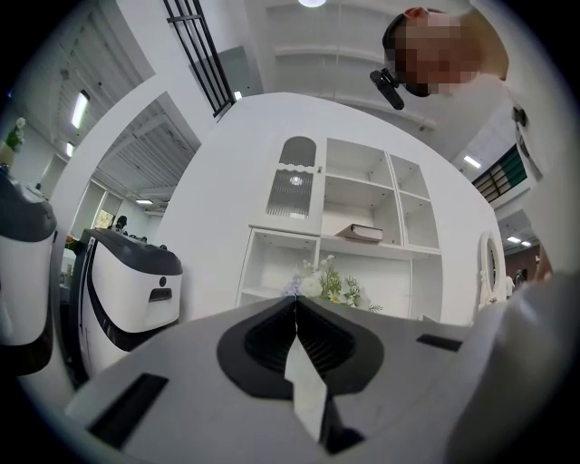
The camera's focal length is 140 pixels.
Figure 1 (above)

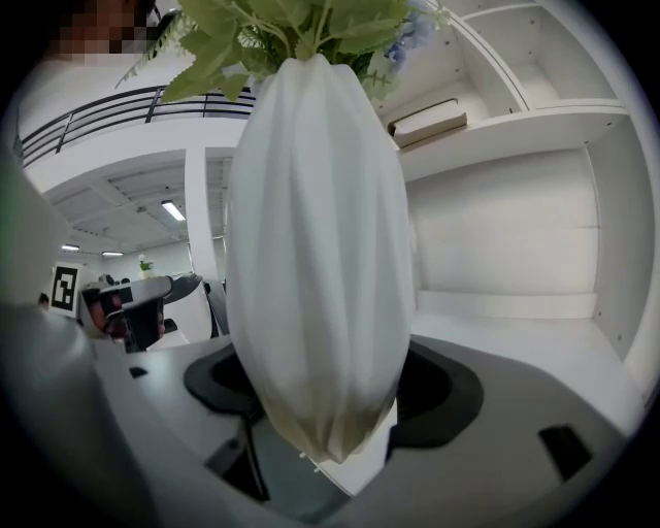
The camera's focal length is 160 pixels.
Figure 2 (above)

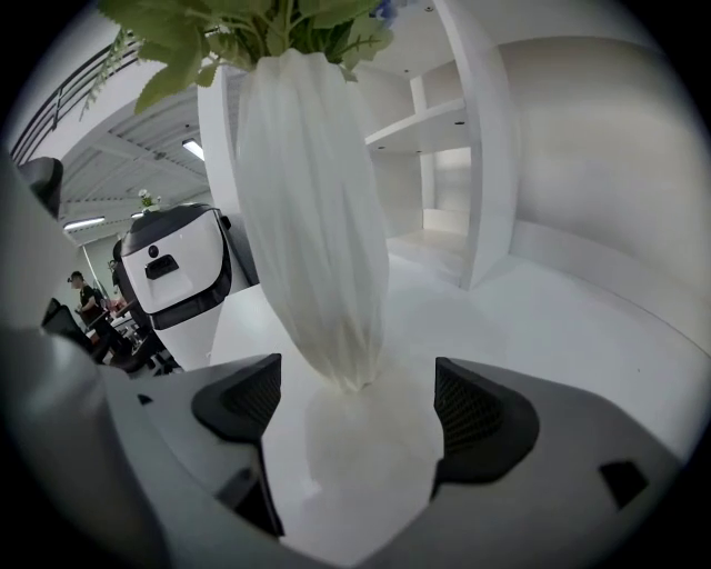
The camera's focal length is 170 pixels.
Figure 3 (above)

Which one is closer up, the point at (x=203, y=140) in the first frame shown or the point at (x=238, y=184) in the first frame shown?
the point at (x=238, y=184) in the first frame shown
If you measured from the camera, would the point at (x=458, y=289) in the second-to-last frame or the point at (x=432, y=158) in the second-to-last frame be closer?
the point at (x=432, y=158) in the second-to-last frame
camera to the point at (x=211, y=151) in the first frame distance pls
~1206mm
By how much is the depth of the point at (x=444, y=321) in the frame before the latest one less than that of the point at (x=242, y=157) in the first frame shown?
685mm
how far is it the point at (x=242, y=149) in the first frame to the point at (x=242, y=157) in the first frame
~124mm
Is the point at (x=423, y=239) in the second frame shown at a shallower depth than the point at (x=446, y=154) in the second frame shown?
no
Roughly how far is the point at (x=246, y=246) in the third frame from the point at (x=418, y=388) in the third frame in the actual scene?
~1505mm
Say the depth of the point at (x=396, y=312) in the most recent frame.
~197mm
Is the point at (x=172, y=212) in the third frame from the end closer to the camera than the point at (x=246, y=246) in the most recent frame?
yes
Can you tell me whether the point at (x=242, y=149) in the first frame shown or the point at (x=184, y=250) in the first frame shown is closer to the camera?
the point at (x=184, y=250) in the first frame shown
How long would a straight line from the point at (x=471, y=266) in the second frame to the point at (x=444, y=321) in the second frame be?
~207mm
